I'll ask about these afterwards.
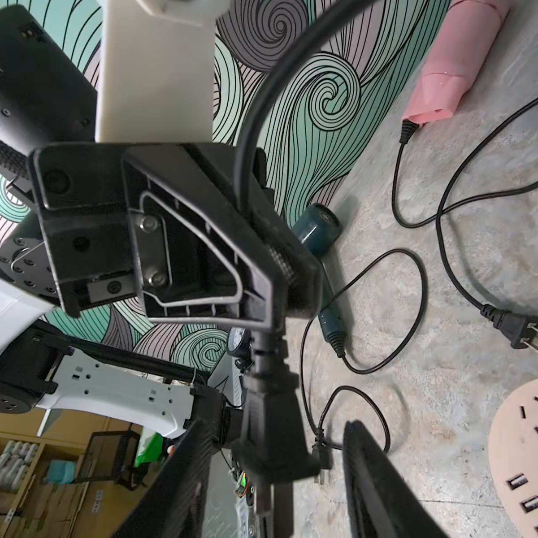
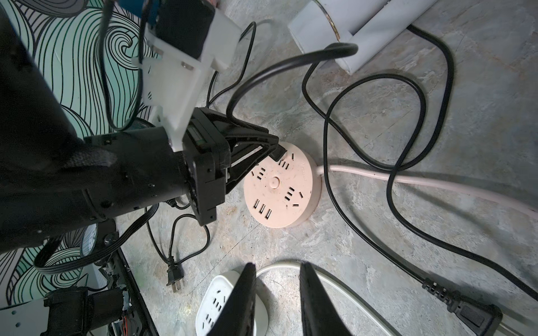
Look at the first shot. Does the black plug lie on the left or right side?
Right.

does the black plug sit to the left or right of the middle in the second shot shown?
Left.

